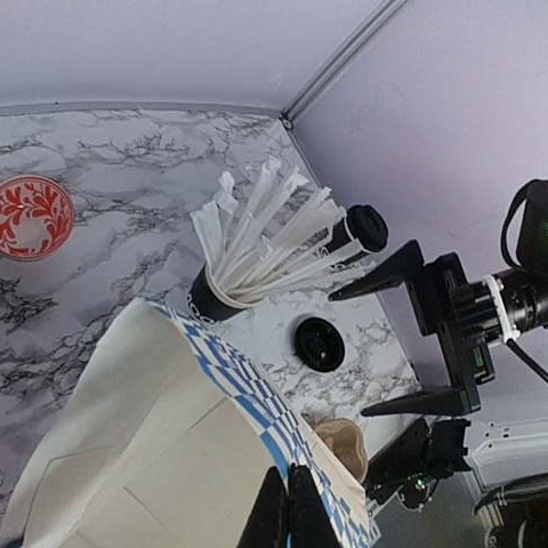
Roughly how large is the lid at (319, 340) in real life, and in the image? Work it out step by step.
Real size ≈ 8.4 cm
Edges: (319, 319), (319, 371)
Size in pixels = 371 - 319 = 52 px
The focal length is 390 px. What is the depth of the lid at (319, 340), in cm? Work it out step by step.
Depth = focal length × real size / size in pixels = 390 × 8.4 / 52 = 63.0 cm
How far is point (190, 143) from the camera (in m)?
0.639
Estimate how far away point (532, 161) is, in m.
0.554
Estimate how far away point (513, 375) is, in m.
0.660
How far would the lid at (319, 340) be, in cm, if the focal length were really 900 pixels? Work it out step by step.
Depth = focal length × real size / size in pixels = 900 × 8.4 / 52 = 145.4 cm
